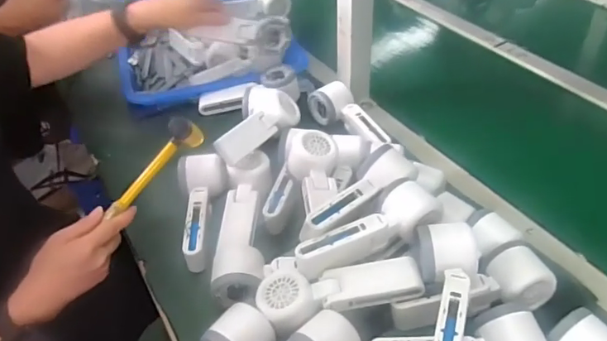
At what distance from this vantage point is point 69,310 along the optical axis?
0.80m

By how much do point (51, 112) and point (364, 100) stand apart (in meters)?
0.73

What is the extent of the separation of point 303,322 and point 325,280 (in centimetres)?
5.0

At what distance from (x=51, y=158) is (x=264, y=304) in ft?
2.81

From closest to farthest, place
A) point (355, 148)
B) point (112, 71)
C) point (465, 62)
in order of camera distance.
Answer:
point (355, 148) < point (112, 71) < point (465, 62)

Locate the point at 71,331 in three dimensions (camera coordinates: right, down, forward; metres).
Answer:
(-0.369, 0.256, 0.799)

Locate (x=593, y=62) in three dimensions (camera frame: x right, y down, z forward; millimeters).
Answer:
(652, -243, 1130)

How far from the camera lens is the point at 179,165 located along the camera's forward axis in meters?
0.65

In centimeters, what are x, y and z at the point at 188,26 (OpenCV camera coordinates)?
(-17.7, -22.2, 77.7)

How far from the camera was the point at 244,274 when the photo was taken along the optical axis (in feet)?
1.75

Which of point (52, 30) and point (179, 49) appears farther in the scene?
point (179, 49)

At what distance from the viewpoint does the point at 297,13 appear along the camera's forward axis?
1.50m

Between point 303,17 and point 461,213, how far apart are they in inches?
42.04

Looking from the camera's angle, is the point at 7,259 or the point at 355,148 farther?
the point at 7,259

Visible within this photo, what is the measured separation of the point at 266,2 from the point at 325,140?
0.44m

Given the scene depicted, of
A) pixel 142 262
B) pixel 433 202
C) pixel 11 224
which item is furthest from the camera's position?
pixel 11 224

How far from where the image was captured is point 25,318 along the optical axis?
53.0 centimetres

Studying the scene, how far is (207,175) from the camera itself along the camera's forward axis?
0.66 meters

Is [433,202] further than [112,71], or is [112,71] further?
[112,71]

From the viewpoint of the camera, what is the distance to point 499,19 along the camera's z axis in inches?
46.24

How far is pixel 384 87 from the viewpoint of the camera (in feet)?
3.63

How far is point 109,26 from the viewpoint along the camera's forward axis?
757mm

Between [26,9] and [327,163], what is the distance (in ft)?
1.95
